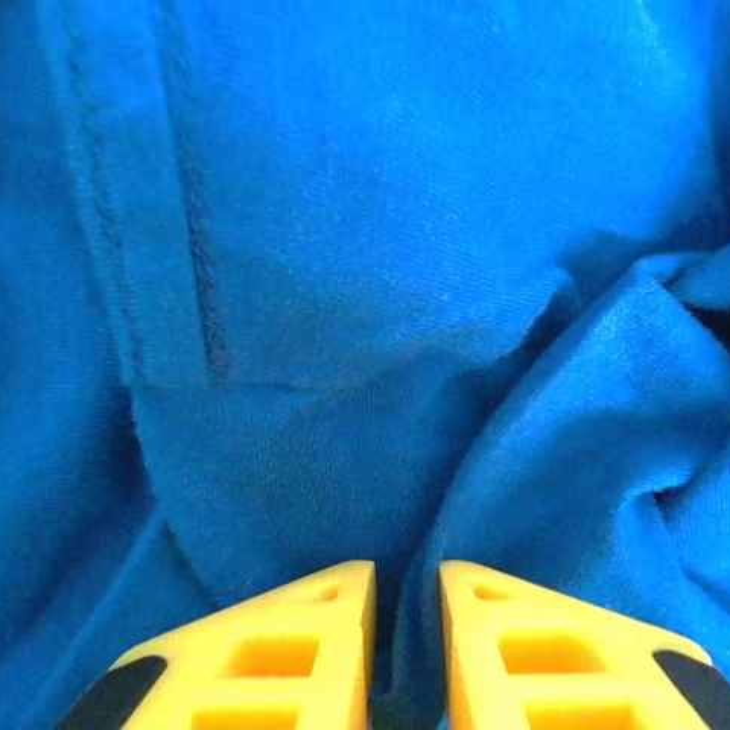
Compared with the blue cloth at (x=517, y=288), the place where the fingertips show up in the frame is lower.
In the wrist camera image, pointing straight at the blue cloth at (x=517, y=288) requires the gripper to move up.
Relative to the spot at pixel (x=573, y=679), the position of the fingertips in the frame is higher.
